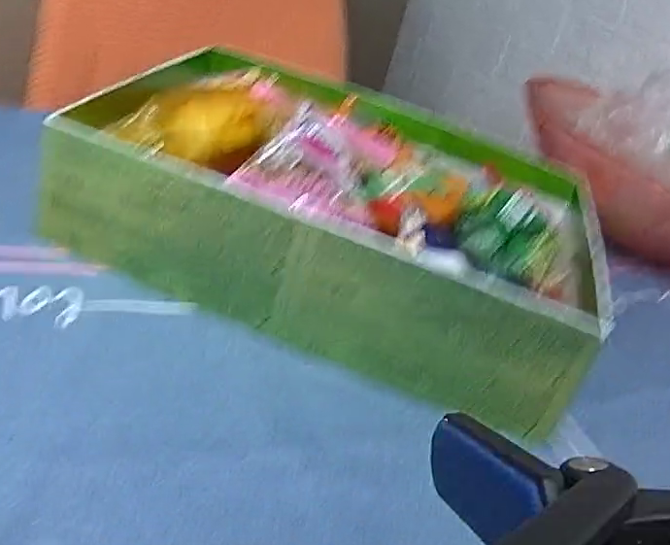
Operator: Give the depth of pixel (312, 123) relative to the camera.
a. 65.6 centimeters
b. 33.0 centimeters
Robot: b. 33.0 centimeters
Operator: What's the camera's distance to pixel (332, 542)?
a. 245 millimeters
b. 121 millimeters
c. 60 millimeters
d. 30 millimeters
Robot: a. 245 millimeters
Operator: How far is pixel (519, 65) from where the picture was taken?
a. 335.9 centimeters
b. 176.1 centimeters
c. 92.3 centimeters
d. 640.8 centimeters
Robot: c. 92.3 centimeters
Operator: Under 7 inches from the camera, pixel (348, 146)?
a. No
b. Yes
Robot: a. No
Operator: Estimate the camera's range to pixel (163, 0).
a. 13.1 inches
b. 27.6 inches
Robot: b. 27.6 inches
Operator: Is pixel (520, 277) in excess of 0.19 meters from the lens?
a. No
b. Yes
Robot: b. Yes
